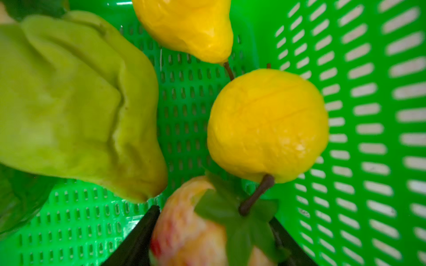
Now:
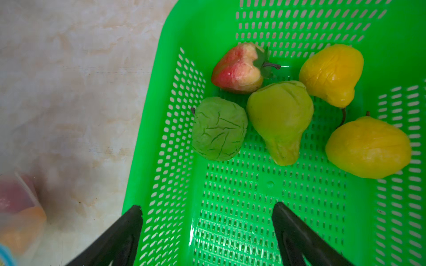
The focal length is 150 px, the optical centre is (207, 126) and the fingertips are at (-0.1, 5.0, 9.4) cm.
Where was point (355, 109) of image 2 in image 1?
[250, 63]
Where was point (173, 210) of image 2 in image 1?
out of view
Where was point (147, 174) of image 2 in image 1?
out of view
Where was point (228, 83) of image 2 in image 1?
out of view
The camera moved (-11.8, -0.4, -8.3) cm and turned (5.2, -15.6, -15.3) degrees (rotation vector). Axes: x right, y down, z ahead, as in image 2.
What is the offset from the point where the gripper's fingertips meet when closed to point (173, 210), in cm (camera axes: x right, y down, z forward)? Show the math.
Match in image 1: out of view, so can't triangulate
Depth ≈ 17.5 cm
Right of the camera ≈ -3.9 cm
Down from the camera ≈ 9.3 cm
From the fingertips = (right, down, depth) − fingertips = (-3.9, 9.3, 17.5) − (-0.1, 5.0, 9.4) = (-3.8, 4.3, 8.1) cm
Between the fingers? no
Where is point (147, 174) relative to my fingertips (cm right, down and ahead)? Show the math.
Match in image 1: out of view, so can't triangulate
Depth ≈ 13.2 cm
Right of the camera ≈ -5.2 cm
Down from the camera ≈ 4.0 cm
From the fingertips = (right, down, depth) − fingertips = (-5.2, 4.0, 13.2) − (-0.1, 5.0, 9.4) = (-5.1, -1.0, 3.8) cm
Between the fingers? no
